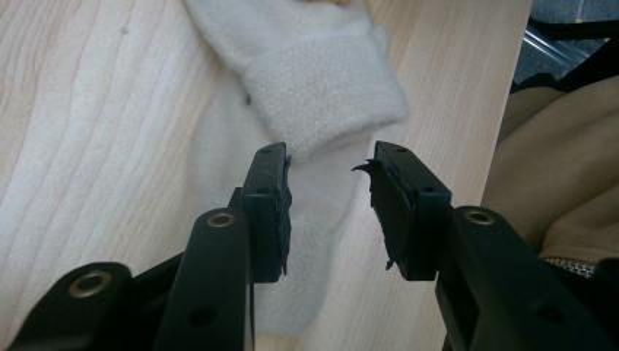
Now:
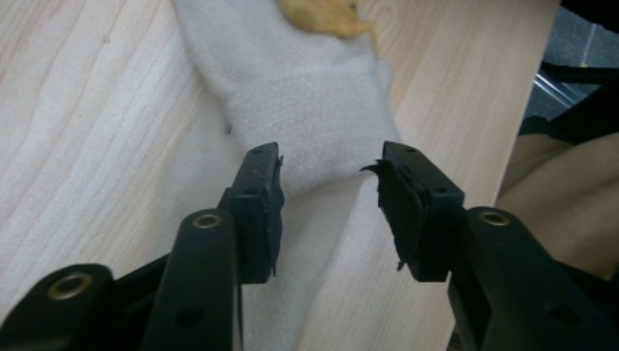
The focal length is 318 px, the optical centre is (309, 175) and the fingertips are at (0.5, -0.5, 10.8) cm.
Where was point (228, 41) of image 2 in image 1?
[237, 20]
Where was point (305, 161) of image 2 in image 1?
[322, 116]
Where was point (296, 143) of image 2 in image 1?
[311, 102]
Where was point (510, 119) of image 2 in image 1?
[503, 73]
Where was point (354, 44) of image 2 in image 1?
[350, 9]
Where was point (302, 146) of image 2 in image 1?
[317, 105]
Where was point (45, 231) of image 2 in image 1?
[96, 206]
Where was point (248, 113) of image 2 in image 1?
[265, 82]
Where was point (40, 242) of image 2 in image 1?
[93, 214]
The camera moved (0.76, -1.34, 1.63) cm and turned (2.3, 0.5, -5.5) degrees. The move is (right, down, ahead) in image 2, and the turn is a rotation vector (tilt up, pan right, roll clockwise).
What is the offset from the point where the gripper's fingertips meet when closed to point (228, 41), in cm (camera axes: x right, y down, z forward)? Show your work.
Match in image 1: (237, 20)
Lens distortion: small
Corrected for the turn = (237, 20) rotated by (-2.3, -0.5, 5.5) degrees = (250, 29)
Disparity in x = 250 - 228 = 22 px
Pixels from centre = 250 - 309 = -59 px
Depth = (focal length * move right - pixels from centre * move ahead) / disparity = (318 * 0.76 - (-59) * 1.63) / 22 = (241.68 - (-96.17)) / 22 = 337.85 / 22 = 15.4 cm
Right of the camera = (x - centre x) * depth / focal length = (228 - 309) * 15.4 / 318 = -3.9 cm
Down from the camera = (y - centre y) * depth / focal length = (41 - 175) * 15.4 / 318 = -6.5 cm
Offset = (right, down, depth) - fingertips = (-3.9, -6.5, 15.4) - (0.5, -0.5, 10.8) = (-4.4, -6.0, 4.6) cm
Between the fingers? no
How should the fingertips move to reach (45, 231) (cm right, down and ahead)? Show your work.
Match in image 1: (96, 206)
Lens distortion: small
Corrected for the turn = (96, 206) rotated by (-2.3, -0.5, 5.5) degrees = (89, 198)
Disparity in x = 89 - 45 = 44 px
Pixels from centre = 89 - 309 = -220 px
Depth = (focal length * move right - pixels from centre * move ahead) / disparity = (318 * 0.76 - (-220) * 1.63) / 44 = (241.68 - (-358.6)) / 44 = 600.28 / 44 = 13.6 cm
Right of the camera = (x - centre x) * depth / focal length = (45 - 309) * 13.6 / 318 = -11.3 cm
Down from the camera = (y - centre y) * depth / focal length = (231 - 175) * 13.6 / 318 = 2.4 cm
Offset = (right, down, depth) - fingertips = (-11.3, 2.4, 13.6) - (0.5, -0.5, 10.8) = (-11.8, 2.9, 2.8) cm
Between the fingers? no
